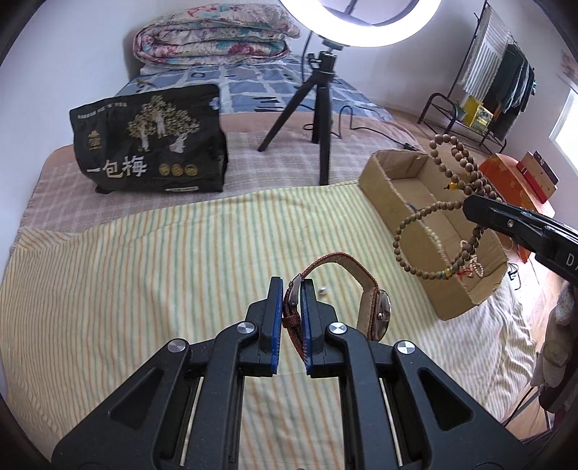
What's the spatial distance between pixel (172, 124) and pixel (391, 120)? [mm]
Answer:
They're about 673 mm apart.
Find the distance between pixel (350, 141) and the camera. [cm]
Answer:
Roughly 43.8 cm.
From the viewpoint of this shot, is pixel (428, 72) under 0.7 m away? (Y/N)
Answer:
N
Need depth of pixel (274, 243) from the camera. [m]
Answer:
0.257 m from the camera.
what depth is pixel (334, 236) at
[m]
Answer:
About 0.277 m from the camera.
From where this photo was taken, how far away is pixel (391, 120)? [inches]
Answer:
24.6 in, roughly.
